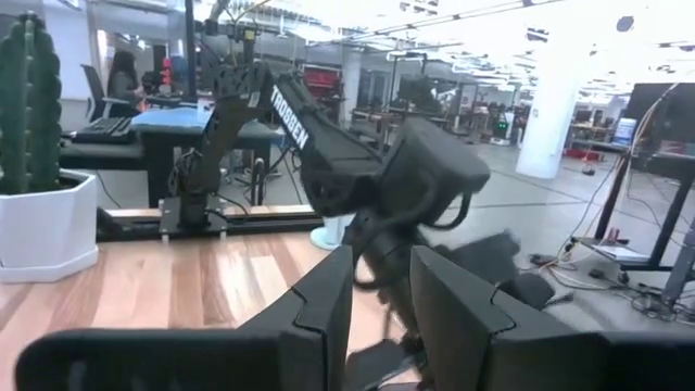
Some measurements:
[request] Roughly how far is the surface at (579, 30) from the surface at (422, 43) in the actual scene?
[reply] 6.7ft
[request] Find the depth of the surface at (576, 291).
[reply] 8.4ft
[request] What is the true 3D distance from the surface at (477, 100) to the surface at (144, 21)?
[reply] 15.2ft
